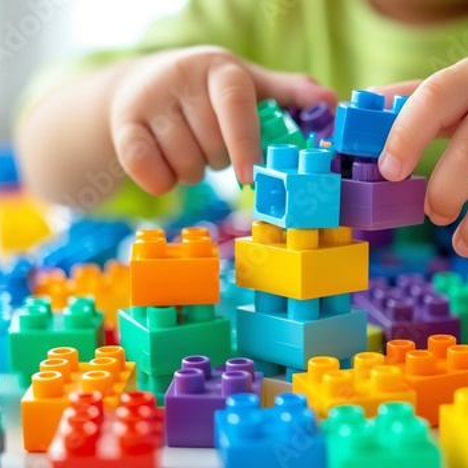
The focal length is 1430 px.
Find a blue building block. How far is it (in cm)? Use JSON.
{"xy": [300, 330], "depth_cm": 47.3}
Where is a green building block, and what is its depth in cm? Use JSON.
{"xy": [380, 459], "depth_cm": 39.6}
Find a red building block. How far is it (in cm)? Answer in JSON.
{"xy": [108, 456], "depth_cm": 39.9}
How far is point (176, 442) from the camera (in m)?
0.447
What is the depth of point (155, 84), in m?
0.604
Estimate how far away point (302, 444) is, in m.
0.407
